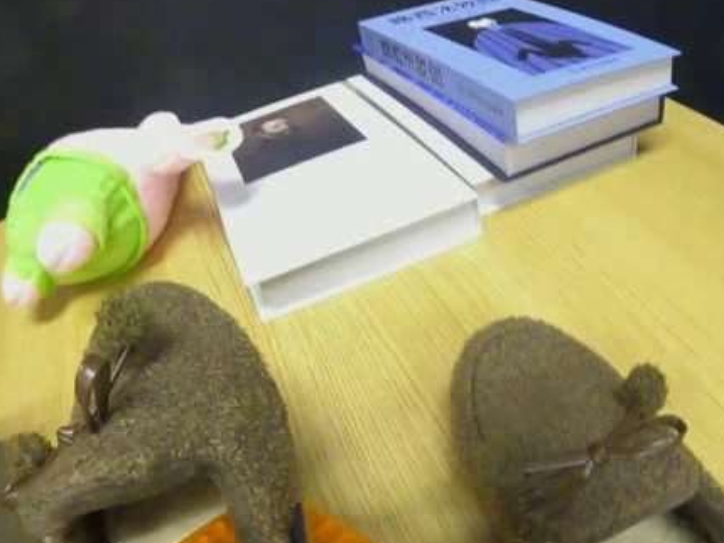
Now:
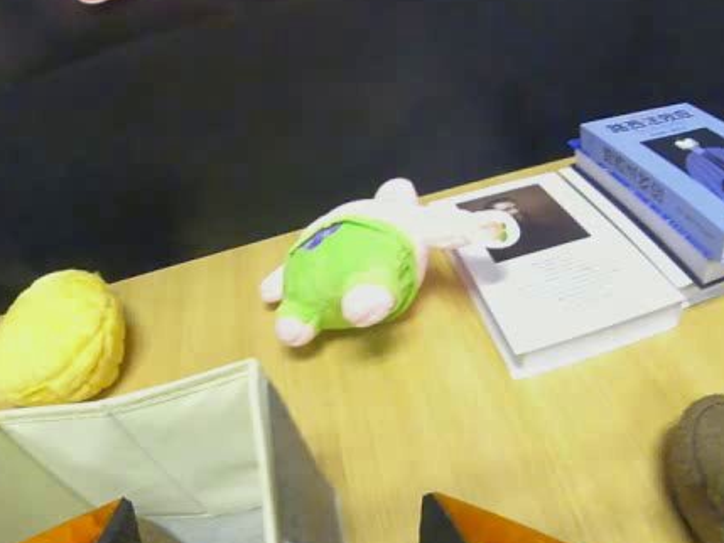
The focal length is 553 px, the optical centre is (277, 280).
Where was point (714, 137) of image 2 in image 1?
[521, 15]
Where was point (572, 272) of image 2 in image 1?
[332, 180]
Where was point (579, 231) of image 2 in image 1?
[353, 136]
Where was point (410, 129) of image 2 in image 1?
[184, 60]
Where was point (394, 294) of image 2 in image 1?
[97, 230]
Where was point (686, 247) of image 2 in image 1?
[477, 132]
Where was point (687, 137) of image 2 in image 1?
[485, 17]
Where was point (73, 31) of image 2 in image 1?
out of view
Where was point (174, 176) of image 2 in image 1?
out of view
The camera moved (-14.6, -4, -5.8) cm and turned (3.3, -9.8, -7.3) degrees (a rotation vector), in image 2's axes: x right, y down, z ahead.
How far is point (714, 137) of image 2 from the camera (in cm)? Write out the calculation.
Match in image 1: (521, 15)
Lens distortion: too large to triangulate
Estimated depth ~ 42.3 cm
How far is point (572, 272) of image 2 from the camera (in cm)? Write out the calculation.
Match in image 1: (332, 180)
Lens distortion: too large to triangulate
Estimated depth ~ 44.4 cm
